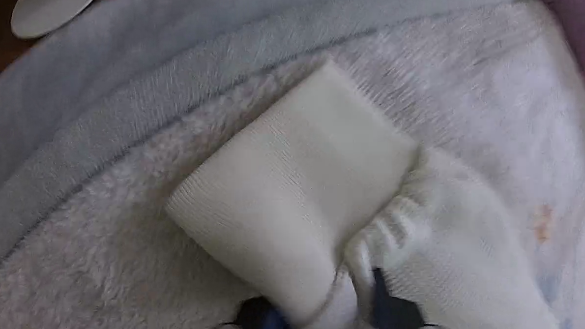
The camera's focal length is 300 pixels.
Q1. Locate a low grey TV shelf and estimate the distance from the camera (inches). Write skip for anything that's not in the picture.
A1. skip

